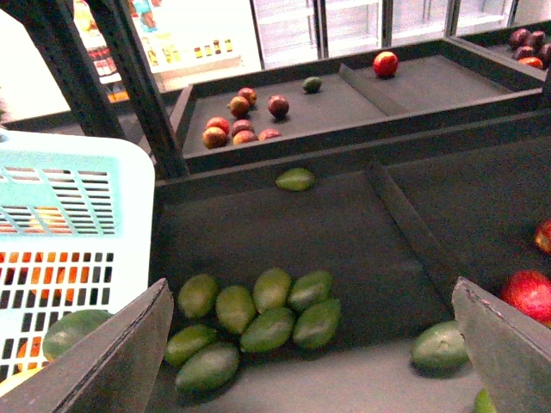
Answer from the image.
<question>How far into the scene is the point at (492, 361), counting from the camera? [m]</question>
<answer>0.083 m</answer>
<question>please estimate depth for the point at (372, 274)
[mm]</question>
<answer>626 mm</answer>
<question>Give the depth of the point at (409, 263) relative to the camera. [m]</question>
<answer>0.638 m</answer>
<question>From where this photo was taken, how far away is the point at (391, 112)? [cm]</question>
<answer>110.7 cm</answer>
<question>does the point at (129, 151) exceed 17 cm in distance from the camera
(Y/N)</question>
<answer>Y</answer>
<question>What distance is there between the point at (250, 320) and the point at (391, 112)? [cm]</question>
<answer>85.1 cm</answer>
